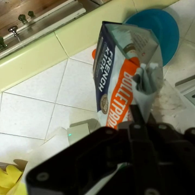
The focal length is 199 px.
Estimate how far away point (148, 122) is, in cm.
14.0
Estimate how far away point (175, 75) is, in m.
0.455
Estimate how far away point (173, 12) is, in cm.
38.6
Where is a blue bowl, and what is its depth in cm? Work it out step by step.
Position in the image: (170, 38)
Edge pixels: (140, 11), (176, 50)
Apparent size = sqrt((176 - 140)**2 + (50 - 11)**2) = 53 px
Actual size ~ 9.9 cm
Depth = focal length * actual size / apparent size = 199 * 9.9 / 53 = 37.2 cm
